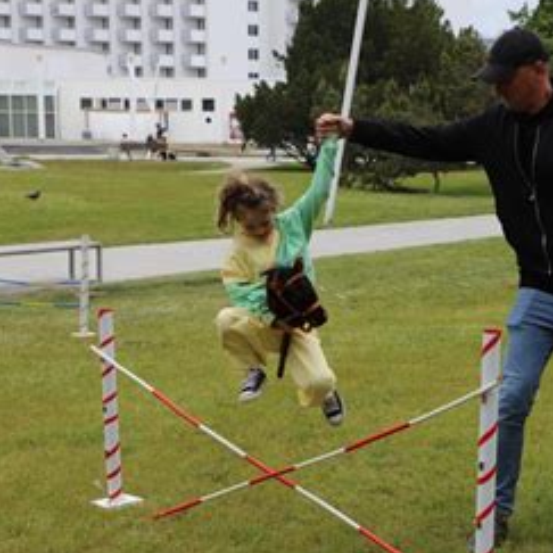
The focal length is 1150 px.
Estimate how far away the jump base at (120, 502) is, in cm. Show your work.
Edges: (95, 506), (141, 497)
True span ≈ 25.8 cm
Span in pixels = √((141 - 95)² + (506 - 497)²) = 47 px
Distance from the camera = focal length × true span / span in pixels = 1150 × 25.8 / 47 = 631.3 cm
